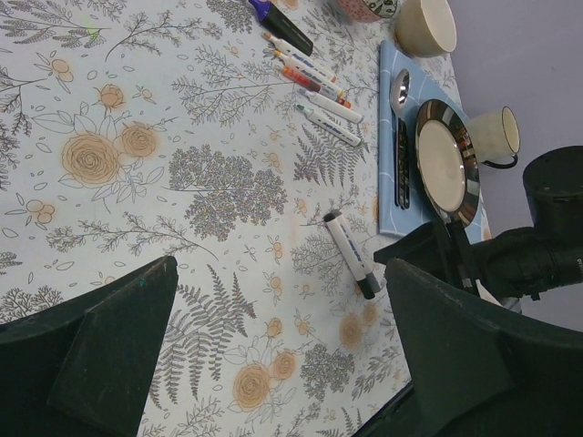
**Question:** I'd like the distance from the camera to pixel (193, 269). Give it in inches.
**Answer:** around 12.1 inches

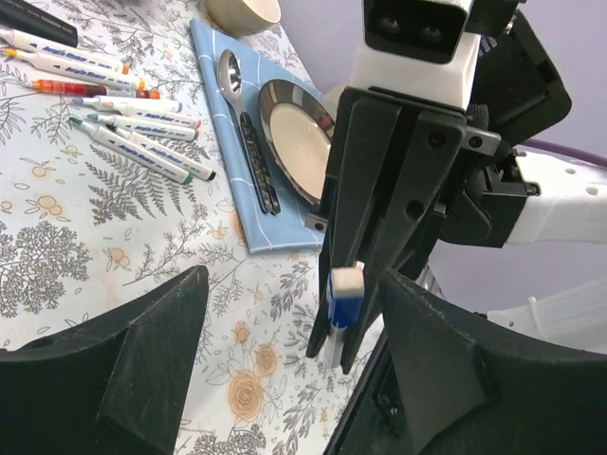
**Question:** I'd like the distance from the camera to pixel (534, 220). Give it in inches.
**Answer:** around 10.9 inches

